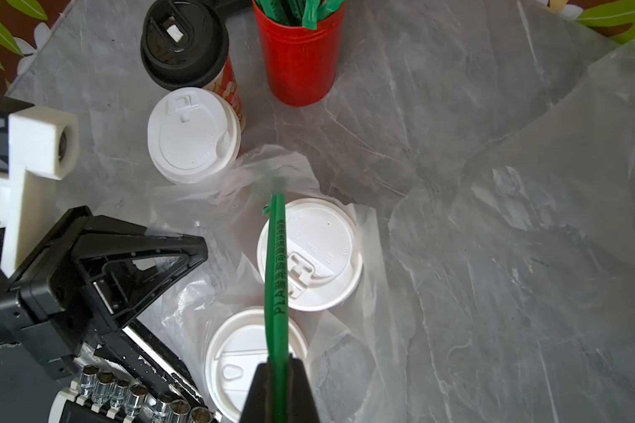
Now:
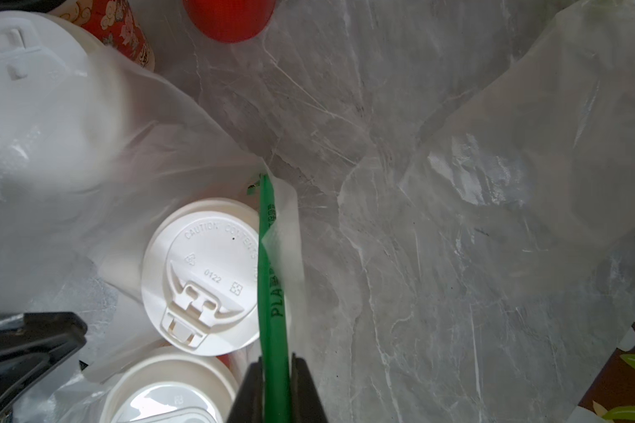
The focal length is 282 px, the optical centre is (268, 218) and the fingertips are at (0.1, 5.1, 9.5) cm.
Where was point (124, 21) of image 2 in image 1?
[234, 94]
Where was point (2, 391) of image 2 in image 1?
[160, 282]
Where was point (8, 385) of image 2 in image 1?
[164, 278]
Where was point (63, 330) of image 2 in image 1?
[198, 243]
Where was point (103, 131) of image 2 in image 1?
[226, 151]
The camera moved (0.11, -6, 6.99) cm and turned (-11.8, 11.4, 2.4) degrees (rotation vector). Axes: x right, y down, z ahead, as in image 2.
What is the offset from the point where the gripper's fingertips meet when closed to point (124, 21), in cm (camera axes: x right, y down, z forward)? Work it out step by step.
In image 1: (234, 94)
Lens distortion: small
With the camera's turn undone = (234, 94) rotated by (11.8, -11.4, -2.4) degrees = (159, 11)
Disparity in x = 159 − 124 = 35 px
Pixels from centre = 159 − 268 = -109 px
Depth = (focal length × move right − pixels from centre × move ahead) / disparity = (282 × 0.11 − (-109) × 6.99) / 35 = (31.02 − (-761.91)) / 35 = 792.93 / 35 = 22.7 cm
Right of the camera ≈ -11.6 cm
Down from the camera ≈ -14.8 cm
Offset = (right, down, depth) − fingertips = (-11.6, -14.8, 22.7) − (0.1, 5.1, 9.5) = (-11.7, -19.9, 13.2) cm
Would the fingertips close on that exact spot? no
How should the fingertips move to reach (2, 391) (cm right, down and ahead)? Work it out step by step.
In image 1: (160, 282)
Lens distortion: small
With the camera's turn undone = (160, 282) rotated by (11.8, -11.4, -2.4) degrees = (95, 232)
Disparity in y = 232 − 391 = -159 px
Pixels from centre = 232 − 218 = 14 px
Depth = (focal length × move down − pixels from centre × move ahead) / disparity = (282 × (-6) − 14 × 6.99) / (-159) = (-1692 − 97.86) / (-159) = -1789.86 / (-159) = 11.3 cm
Right of the camera ≈ -10.7 cm
Down from the camera ≈ 6.5 cm
Offset = (right, down, depth) − fingertips = (-10.7, 6.5, 11.3) − (0.1, 5.1, 9.5) = (-10.8, 1.4, 1.8) cm
Would the fingertips close on that exact spot? no
